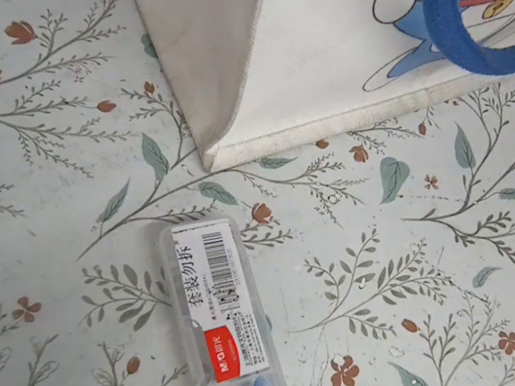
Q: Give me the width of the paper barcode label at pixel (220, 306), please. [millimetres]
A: 30mm
